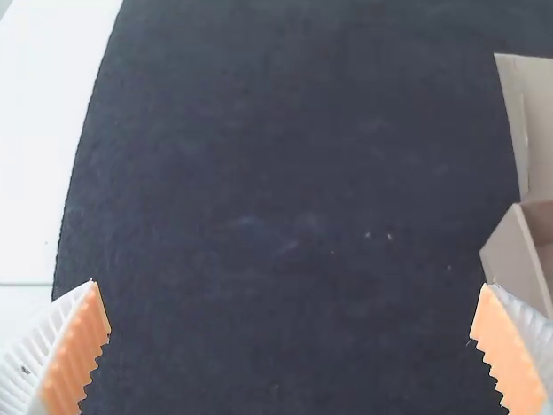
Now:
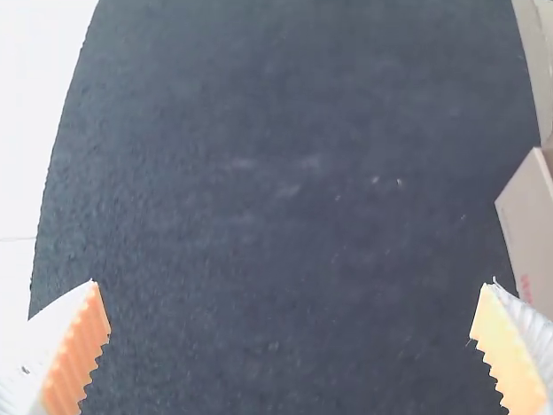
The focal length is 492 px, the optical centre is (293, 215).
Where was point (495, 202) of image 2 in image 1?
[480, 252]
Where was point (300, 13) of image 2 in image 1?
[298, 71]
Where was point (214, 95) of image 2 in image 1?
[218, 154]
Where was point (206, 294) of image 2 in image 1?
[214, 342]
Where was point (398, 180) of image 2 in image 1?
[388, 235]
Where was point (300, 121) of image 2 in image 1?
[298, 180]
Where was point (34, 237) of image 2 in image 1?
[50, 284]
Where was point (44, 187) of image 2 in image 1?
[59, 238]
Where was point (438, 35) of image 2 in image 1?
[429, 89]
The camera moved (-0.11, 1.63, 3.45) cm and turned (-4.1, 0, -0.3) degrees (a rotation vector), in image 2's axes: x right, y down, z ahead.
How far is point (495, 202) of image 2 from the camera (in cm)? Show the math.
Match in image 1: (480, 252)
Lens distortion: too large to triangulate
Depth by eye ≈ 38.5 cm
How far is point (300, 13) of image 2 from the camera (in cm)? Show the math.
Match in image 1: (298, 71)
Lens distortion: too large to triangulate
Depth by eye ≈ 48.9 cm
